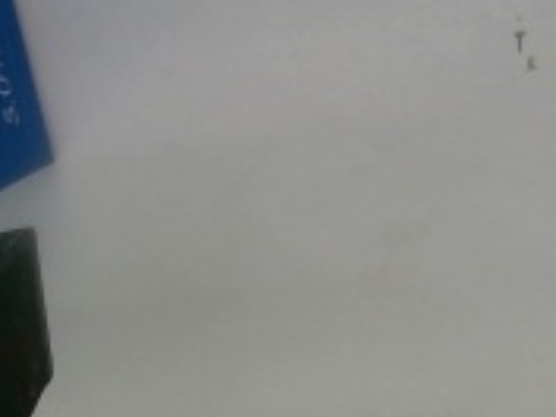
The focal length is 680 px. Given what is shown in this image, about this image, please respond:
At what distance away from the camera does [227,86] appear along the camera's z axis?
0.843 feet

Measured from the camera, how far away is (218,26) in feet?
0.825

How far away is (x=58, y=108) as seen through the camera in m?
0.261

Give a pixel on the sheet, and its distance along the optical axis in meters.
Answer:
[334,152], 0.263 meters

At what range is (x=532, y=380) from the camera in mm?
285

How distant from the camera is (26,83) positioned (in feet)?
0.817

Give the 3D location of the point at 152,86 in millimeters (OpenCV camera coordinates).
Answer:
(-47, -46, 258)

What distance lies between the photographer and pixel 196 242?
10.80 inches

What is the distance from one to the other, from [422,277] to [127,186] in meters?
0.123

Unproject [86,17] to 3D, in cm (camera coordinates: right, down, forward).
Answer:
(-7.1, -7.1, 25.2)

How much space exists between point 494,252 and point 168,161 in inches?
5.27

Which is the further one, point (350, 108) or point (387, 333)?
point (387, 333)

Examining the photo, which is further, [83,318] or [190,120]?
[83,318]

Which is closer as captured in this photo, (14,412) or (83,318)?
(14,412)

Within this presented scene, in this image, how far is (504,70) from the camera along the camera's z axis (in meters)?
0.252

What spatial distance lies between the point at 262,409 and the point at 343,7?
0.552ft

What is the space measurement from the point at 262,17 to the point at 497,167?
4.17 inches

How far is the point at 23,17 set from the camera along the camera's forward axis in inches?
9.95
